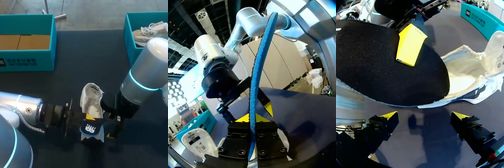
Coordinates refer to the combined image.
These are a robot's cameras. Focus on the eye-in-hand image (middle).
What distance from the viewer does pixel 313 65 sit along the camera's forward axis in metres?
1.720

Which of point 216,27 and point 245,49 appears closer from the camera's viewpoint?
point 245,49

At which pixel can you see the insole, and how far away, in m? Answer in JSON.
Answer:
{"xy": [255, 84], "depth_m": 0.072}

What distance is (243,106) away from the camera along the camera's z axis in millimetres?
640

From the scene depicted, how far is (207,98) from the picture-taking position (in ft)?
7.219

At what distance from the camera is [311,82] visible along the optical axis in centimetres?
148.6

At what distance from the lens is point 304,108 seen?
0.218m

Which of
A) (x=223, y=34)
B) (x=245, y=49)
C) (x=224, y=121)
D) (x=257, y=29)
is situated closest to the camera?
(x=257, y=29)

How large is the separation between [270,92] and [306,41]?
0.506 metres

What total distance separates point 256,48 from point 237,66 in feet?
2.603

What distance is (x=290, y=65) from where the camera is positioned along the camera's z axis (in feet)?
7.352

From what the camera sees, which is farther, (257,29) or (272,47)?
(272,47)

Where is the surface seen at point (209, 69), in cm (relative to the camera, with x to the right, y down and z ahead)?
(-11.8, -4.0, 17.7)

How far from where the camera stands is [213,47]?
186 millimetres

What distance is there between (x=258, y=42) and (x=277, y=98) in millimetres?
2163

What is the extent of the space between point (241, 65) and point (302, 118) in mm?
2149

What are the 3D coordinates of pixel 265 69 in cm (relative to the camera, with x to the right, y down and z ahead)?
(39.6, -44.0, 218.8)

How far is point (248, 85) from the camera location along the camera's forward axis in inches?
7.04
